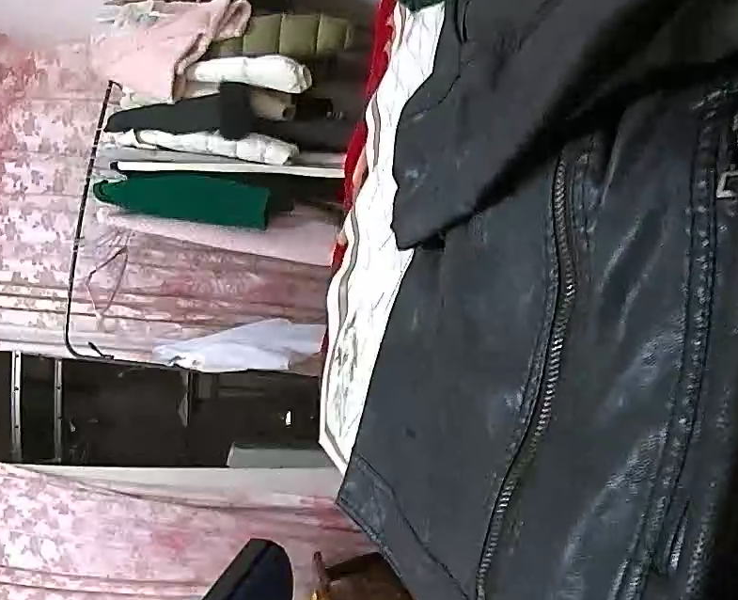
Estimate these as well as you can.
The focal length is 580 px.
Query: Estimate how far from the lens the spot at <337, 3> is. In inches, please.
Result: 76.1 in
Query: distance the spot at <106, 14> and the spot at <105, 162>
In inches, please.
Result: 21.2 in
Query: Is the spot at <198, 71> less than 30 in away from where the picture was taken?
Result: no
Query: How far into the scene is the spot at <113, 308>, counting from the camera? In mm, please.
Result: 1987 mm
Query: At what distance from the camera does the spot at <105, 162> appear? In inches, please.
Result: 74.7 in
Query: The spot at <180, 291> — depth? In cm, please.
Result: 202.3 cm
